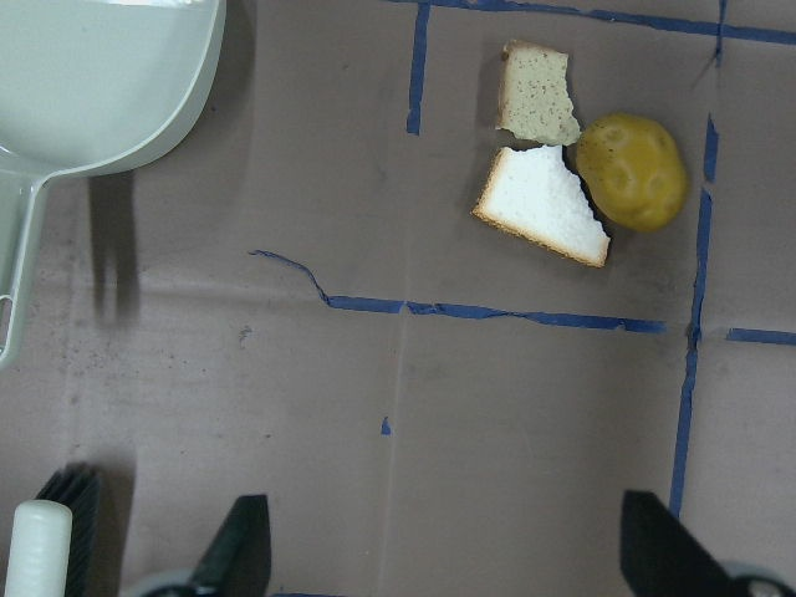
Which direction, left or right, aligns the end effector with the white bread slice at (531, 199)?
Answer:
Right.
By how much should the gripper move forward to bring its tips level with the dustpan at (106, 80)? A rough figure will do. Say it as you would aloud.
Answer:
Thirty centimetres.
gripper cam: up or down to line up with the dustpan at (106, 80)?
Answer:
Up.
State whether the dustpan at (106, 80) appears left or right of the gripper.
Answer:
Left.
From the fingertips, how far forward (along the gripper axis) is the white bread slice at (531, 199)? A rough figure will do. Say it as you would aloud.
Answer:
Twenty-nine centimetres.
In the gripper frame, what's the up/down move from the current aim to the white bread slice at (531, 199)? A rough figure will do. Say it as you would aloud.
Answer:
Ten centimetres up.
